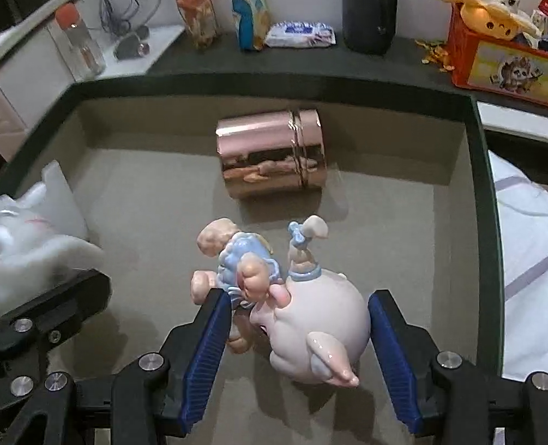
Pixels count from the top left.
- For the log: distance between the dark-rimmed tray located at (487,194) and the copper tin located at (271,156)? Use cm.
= 10.0
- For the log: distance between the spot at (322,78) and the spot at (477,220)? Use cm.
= 10.5
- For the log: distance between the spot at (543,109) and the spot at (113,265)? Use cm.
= 93.4
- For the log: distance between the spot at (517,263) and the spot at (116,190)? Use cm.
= 25.2
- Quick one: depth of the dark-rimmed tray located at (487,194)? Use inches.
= 4.5
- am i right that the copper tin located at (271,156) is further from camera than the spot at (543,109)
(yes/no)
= no
